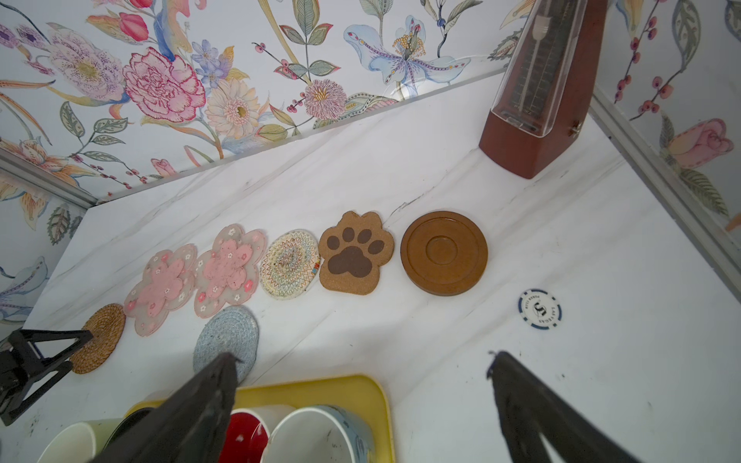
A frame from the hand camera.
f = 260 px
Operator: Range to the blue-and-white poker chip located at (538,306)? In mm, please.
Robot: 284 mm
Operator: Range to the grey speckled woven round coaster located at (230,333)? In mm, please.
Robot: 378 mm
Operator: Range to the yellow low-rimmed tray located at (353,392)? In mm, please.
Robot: 295 mm
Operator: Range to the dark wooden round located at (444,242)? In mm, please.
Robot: 345 mm
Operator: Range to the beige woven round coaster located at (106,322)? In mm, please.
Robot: 468 mm
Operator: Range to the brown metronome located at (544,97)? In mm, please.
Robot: 292 mm
